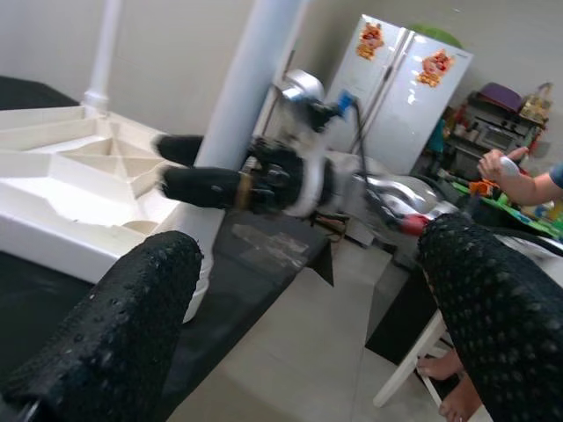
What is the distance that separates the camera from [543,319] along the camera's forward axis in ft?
0.201

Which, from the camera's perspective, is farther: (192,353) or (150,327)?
(192,353)

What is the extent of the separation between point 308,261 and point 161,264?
53.3 cm

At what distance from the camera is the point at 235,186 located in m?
0.284

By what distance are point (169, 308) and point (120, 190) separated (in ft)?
1.436

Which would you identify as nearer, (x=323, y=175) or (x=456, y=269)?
(x=456, y=269)

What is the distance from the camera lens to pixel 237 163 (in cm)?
29.7

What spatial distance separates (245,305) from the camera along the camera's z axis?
0.414m

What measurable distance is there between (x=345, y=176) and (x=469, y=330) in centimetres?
27.8

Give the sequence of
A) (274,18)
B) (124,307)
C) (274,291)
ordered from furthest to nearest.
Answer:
(274,291) → (274,18) → (124,307)

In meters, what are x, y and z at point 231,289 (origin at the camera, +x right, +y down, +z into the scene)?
(-0.061, 0.095, 0.431)

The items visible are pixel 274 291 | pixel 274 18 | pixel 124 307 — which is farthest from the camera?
pixel 274 291

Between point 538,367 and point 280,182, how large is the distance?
252 mm

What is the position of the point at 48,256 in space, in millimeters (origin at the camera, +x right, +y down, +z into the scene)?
(-213, 41, 325)

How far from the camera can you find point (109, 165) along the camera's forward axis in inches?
20.55

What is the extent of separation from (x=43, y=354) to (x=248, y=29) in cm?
26.5

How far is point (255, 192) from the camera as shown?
0.295 metres

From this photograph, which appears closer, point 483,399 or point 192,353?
point 483,399

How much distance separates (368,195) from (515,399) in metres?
0.283

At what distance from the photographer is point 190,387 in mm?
290

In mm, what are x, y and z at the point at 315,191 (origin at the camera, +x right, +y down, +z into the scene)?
(28, -17, 313)

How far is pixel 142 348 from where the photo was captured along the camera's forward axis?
0.215 ft

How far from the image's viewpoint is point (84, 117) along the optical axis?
67.6 centimetres
